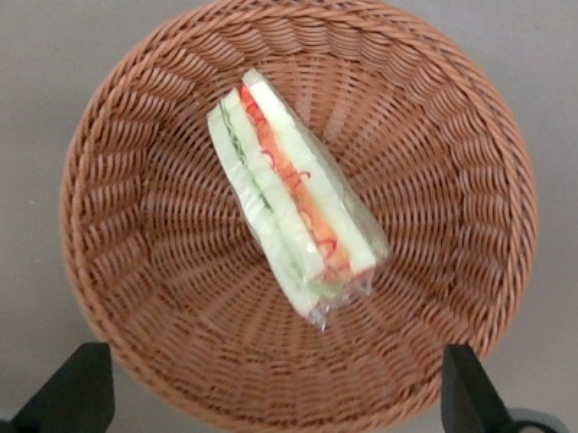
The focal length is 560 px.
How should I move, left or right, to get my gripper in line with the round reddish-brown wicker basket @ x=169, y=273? left
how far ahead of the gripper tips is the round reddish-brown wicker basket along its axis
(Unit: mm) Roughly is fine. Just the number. 225
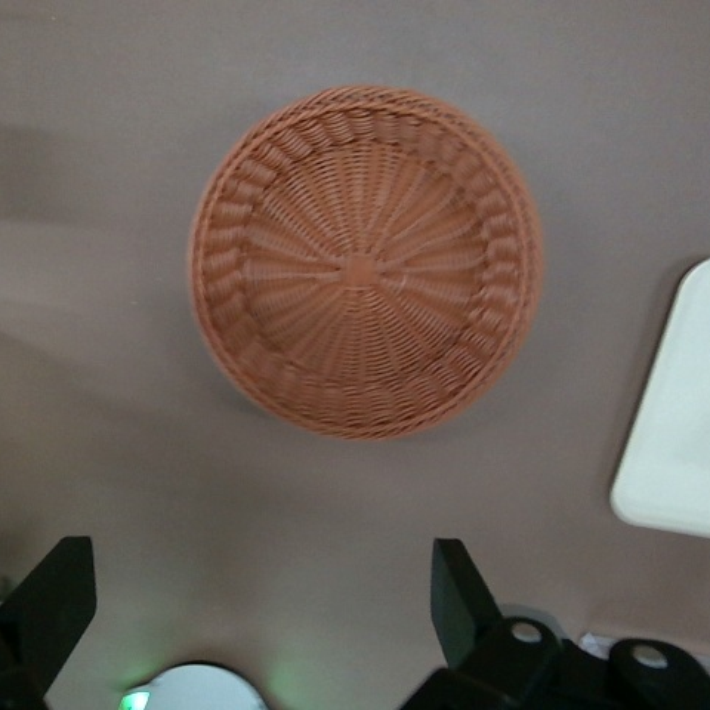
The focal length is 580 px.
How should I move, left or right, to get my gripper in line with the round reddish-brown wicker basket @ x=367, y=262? right
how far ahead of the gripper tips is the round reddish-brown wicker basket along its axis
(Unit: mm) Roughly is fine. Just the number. 376
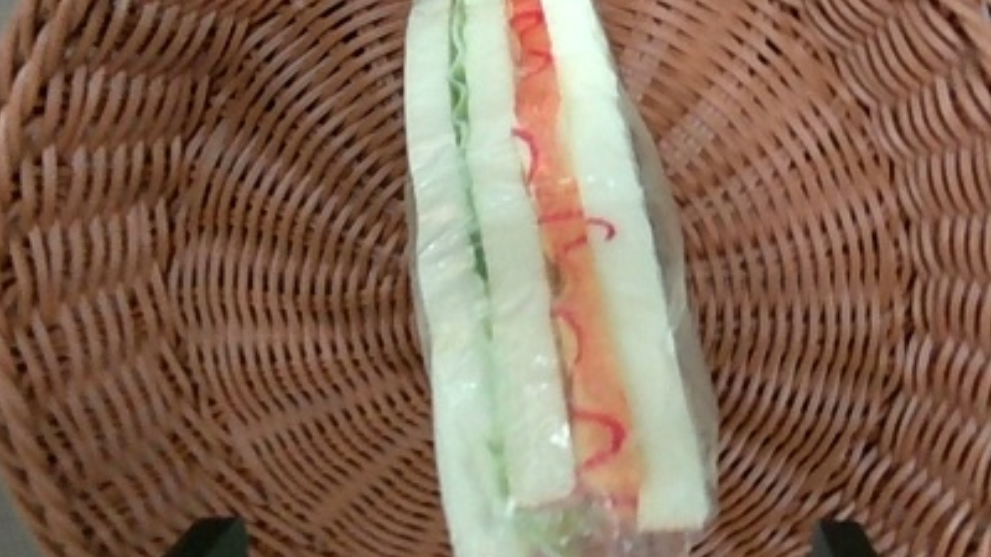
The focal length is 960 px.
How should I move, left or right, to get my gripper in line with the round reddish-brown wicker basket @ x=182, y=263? left
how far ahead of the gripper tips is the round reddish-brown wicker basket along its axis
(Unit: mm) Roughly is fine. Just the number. 128
